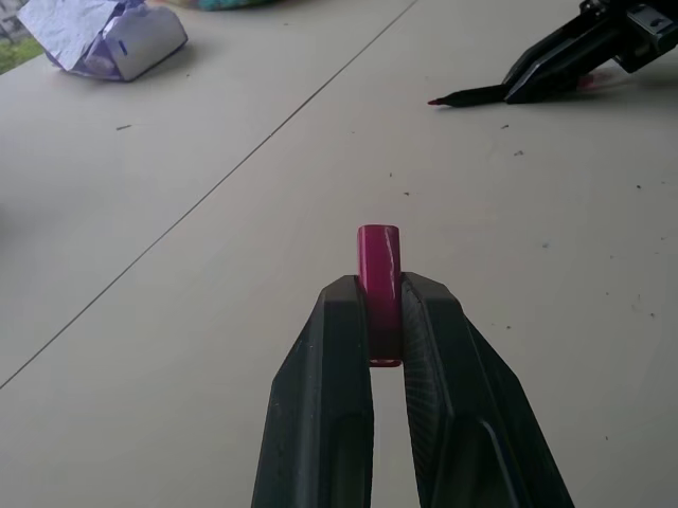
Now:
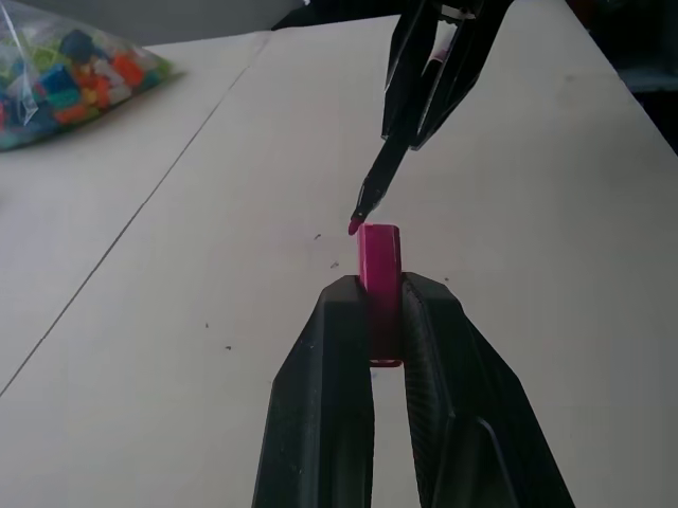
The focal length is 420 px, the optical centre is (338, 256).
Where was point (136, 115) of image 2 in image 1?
out of view
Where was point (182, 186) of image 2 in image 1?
[379, 64]
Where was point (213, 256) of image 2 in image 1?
[404, 125]
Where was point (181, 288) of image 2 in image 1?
[372, 144]
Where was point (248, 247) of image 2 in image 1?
[439, 124]
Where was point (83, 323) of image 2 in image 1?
[283, 153]
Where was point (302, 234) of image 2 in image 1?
[494, 124]
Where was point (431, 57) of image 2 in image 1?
out of view
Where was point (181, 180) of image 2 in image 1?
[379, 59]
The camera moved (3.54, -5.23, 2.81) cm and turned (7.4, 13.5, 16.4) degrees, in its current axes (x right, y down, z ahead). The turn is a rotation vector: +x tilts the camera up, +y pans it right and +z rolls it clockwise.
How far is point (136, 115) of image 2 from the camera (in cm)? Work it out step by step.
Match in image 1: out of view, so can't triangulate
Depth by eye ≈ 44.3 cm
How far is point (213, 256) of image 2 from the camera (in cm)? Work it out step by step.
Match in image 1: (404, 125)
Lens distortion: small
Without the rotation = (404, 125) rotated by (-7.4, -13.5, -16.4) degrees = (274, 183)
Disparity in y = 183 - 256 = -73 px
Pixels from centre = 183 - 256 = -73 px
Depth = (focal length * move down - pixels from centre * move ahead) / disparity = (420 * (-5.23) - (-73) * 2.81) / (-73) = (-2196.6 - (-205.13)) / (-73) = -1991.47 / (-73) = 27.3 cm
